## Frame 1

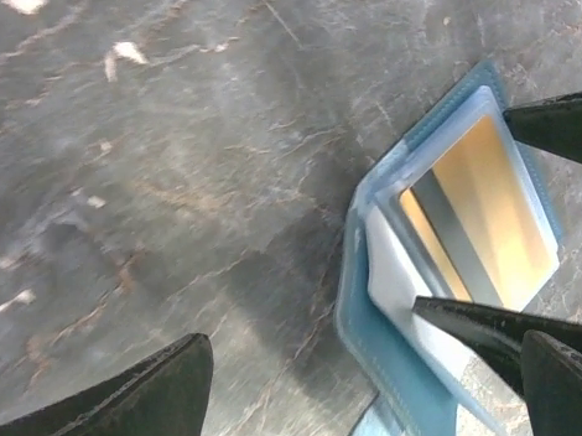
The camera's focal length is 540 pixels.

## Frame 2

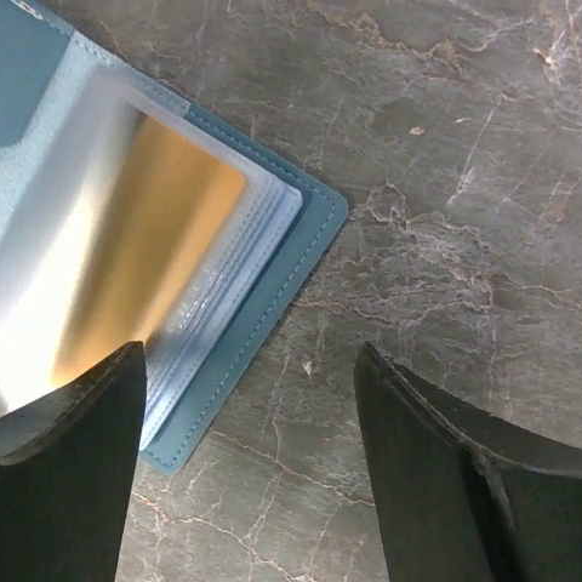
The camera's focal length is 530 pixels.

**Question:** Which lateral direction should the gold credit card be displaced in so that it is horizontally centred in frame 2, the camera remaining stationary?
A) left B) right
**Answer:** B)

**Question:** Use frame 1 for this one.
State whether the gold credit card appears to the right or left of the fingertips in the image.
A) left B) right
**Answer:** B)

